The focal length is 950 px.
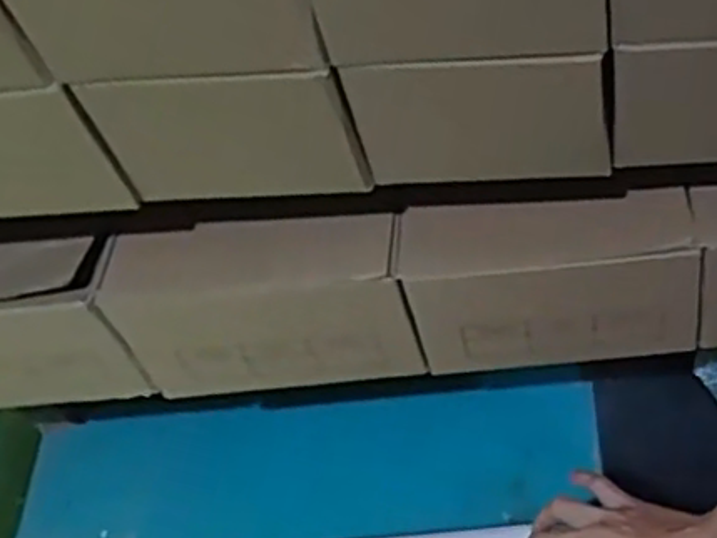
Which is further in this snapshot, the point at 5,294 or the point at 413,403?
the point at 413,403

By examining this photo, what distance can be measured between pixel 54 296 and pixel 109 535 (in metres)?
0.389

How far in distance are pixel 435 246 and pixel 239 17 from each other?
21.4 centimetres

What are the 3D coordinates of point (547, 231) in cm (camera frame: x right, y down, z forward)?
(12.4, -2.5, 61.1)

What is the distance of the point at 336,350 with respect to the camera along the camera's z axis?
26.32 inches

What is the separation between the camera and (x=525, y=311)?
628 millimetres

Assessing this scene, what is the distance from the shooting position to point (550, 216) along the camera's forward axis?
0.619 meters

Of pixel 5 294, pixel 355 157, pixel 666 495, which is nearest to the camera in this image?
pixel 355 157

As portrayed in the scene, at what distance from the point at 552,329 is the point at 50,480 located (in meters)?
0.577

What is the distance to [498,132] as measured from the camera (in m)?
0.512

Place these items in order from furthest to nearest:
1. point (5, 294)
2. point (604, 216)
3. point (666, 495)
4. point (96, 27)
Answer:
point (666, 495) → point (5, 294) → point (604, 216) → point (96, 27)

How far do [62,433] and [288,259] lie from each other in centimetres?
47.1

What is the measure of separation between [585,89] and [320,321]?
0.255 m

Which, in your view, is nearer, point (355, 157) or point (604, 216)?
point (355, 157)

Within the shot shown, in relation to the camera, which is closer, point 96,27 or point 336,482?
point 96,27

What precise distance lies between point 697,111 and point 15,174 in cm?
37.5

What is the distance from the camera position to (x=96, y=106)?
0.526m

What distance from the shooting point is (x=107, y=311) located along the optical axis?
25.90 inches

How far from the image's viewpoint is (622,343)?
2.122 ft

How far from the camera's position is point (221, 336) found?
66.4cm

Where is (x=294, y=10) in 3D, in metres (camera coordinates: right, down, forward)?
(-0.027, -0.120, 0.457)

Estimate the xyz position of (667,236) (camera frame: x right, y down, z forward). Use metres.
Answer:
(0.196, -0.021, 0.580)

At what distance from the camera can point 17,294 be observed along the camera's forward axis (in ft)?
2.222
